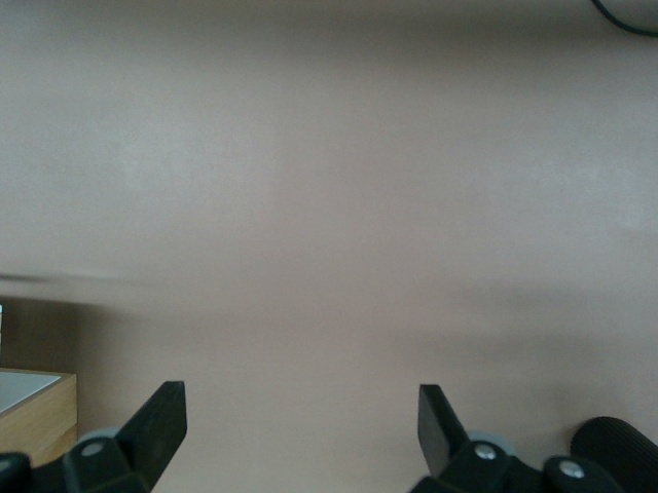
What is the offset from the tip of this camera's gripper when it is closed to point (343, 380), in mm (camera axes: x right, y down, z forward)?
(28, 125, 390)

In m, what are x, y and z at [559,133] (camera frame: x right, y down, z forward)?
(0.296, -0.150, 0.512)

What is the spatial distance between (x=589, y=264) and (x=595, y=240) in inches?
1.27

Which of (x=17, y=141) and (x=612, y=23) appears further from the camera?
(x=17, y=141)

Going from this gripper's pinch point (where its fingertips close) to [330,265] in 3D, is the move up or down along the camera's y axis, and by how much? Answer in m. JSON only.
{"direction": "up", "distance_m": 0.036}

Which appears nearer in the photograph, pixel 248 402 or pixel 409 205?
pixel 409 205

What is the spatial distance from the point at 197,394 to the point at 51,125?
1.389 ft

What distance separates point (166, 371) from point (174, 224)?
0.689 feet

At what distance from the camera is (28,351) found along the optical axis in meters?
0.568

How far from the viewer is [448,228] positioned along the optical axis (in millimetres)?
529

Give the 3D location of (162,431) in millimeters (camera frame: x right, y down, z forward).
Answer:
(-55, 61, 130)

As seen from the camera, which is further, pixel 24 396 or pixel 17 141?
pixel 17 141

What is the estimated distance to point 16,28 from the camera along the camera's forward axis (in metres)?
0.527

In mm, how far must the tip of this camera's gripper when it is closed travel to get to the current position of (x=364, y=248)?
381

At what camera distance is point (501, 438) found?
55.2cm

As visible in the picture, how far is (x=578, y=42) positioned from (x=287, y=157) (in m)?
0.399

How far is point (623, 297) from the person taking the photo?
52.8 cm

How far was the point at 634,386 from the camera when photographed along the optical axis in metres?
0.539

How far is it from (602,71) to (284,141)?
1.372 feet

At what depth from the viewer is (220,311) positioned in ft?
1.811

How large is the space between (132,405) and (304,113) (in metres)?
0.479

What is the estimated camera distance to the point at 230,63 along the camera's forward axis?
52.0cm

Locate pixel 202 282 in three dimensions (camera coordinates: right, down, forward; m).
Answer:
(-0.179, 0.048, 0.549)

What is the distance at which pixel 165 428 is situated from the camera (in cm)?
13.2

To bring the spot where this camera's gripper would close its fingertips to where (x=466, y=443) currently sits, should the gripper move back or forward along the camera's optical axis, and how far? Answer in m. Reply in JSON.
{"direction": "back", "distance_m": 0.052}
